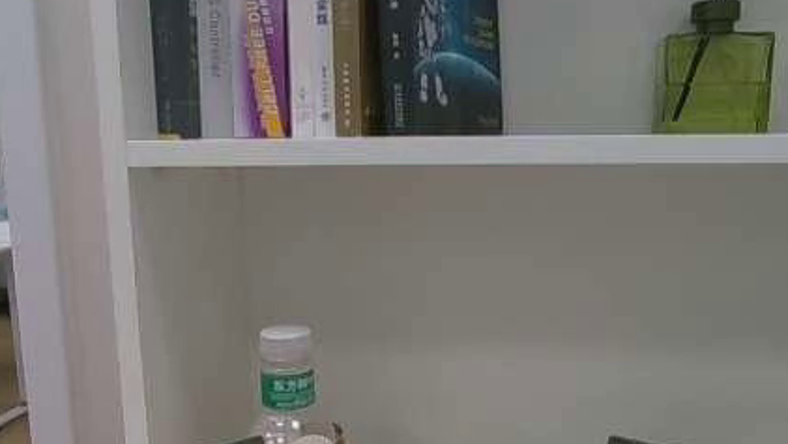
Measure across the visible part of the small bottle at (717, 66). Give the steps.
True size ≈ 9.1 cm
Opposite edges: (663, 63), (771, 70)
Apparent size = sqrt((771 - 663)^2 + (70 - 63)^2) = 108 px
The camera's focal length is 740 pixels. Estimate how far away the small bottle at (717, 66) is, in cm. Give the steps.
Depth = focal length * true size / apparent size = 740 * 9.1 / 108 = 62.4 cm
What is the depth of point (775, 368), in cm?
71.6
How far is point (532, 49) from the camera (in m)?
0.685
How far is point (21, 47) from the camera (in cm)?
74.9
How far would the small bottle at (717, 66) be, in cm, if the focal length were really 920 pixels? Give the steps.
Depth = focal length * true size / apparent size = 920 * 9.1 / 108 = 77.5 cm
